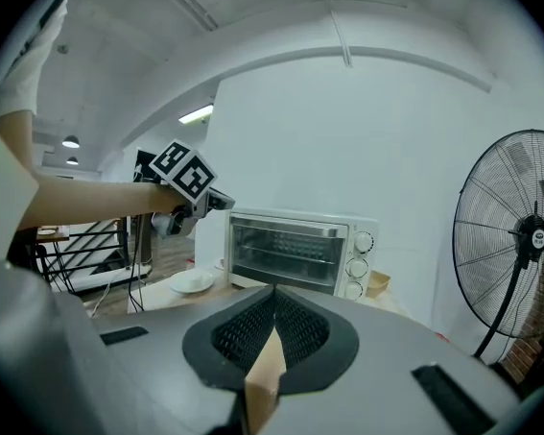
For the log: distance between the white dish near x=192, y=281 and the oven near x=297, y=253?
0.365 m
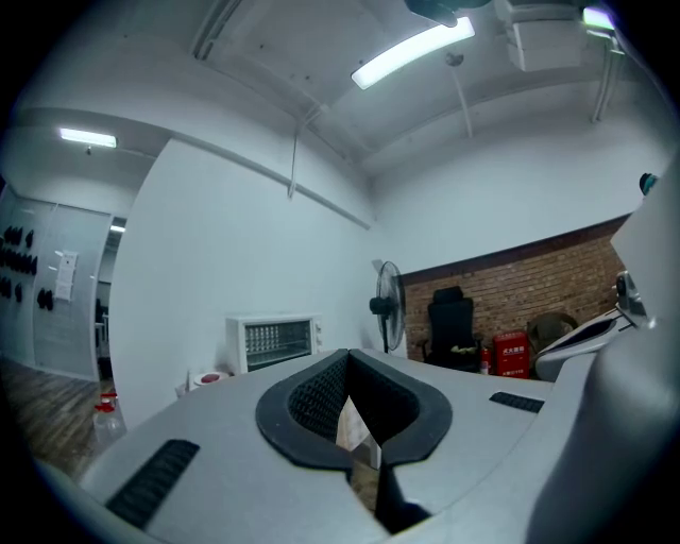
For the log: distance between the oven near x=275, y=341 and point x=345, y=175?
2.052 m
